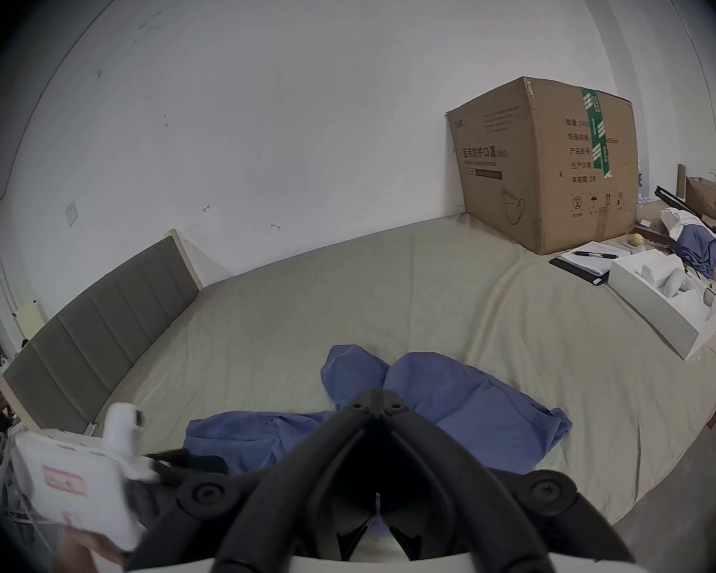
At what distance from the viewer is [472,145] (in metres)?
0.788

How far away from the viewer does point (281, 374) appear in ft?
1.493

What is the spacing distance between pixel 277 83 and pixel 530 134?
1.029 metres

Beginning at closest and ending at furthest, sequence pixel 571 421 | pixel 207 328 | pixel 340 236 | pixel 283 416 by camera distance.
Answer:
pixel 571 421 → pixel 283 416 → pixel 207 328 → pixel 340 236

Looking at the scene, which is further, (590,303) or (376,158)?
(376,158)

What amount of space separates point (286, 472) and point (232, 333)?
0.705 m

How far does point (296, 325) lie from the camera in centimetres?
60.2

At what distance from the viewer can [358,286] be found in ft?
2.273

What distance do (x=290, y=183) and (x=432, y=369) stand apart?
103.2cm

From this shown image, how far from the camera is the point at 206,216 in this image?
109.7cm

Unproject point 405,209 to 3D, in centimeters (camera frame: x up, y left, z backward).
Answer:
(36.3, -22.2, -110.9)

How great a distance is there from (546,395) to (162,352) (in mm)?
1059

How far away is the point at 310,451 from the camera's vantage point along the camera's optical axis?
6.5 centimetres

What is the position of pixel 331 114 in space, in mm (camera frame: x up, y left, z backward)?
(751, 128, -908)

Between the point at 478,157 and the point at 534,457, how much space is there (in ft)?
3.079

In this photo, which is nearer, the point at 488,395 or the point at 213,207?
the point at 488,395

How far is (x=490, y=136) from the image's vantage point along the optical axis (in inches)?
25.00

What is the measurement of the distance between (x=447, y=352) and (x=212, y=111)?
136.2 cm

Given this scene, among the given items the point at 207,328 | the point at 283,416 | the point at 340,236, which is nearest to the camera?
the point at 283,416

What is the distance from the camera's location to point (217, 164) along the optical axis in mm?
982

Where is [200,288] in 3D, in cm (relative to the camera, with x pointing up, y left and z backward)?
(-0.8, 91.1, -124.3)

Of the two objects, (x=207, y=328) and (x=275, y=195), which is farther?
(x=275, y=195)

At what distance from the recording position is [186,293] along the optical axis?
110.8cm
